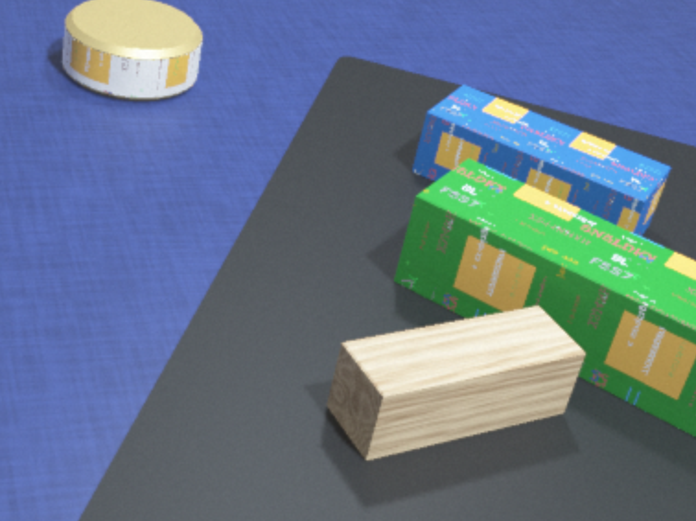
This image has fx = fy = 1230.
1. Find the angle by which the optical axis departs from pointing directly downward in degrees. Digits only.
57
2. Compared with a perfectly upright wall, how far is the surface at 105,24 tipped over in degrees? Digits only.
90
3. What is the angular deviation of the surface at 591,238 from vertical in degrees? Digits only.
90
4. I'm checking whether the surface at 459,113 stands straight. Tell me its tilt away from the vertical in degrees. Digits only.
89
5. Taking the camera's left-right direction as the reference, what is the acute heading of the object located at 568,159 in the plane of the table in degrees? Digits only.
29
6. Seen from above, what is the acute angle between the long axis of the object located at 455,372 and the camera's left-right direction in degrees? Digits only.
29
